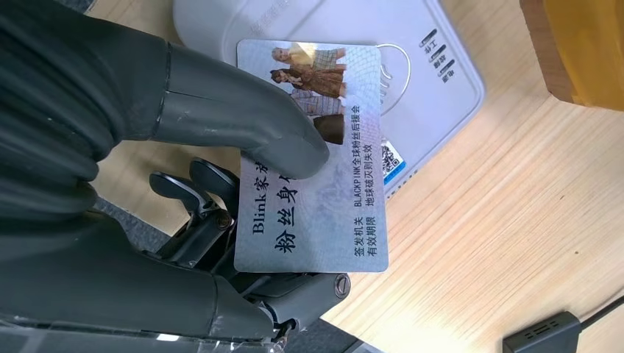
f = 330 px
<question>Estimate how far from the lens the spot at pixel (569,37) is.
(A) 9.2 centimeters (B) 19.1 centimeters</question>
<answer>B</answer>
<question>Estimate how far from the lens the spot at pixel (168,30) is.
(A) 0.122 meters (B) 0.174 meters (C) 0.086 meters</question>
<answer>B</answer>
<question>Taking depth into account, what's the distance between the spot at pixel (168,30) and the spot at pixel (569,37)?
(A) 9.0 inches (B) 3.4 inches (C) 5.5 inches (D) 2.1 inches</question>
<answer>A</answer>
